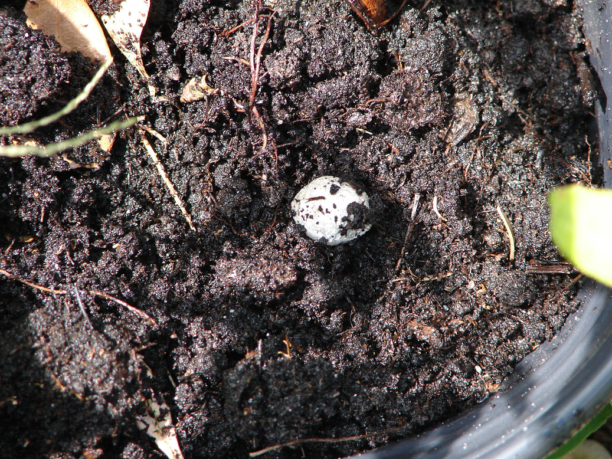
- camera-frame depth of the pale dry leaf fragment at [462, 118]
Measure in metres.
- 0.121 m.
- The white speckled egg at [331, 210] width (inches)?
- 0.6 in.
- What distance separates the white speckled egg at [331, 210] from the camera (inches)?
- 4.5 in.
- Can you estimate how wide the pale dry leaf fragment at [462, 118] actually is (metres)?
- 0.006 m.
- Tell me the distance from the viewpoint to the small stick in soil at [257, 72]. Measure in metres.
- 0.113 m.
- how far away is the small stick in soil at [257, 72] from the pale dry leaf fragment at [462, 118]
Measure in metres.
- 0.049 m.
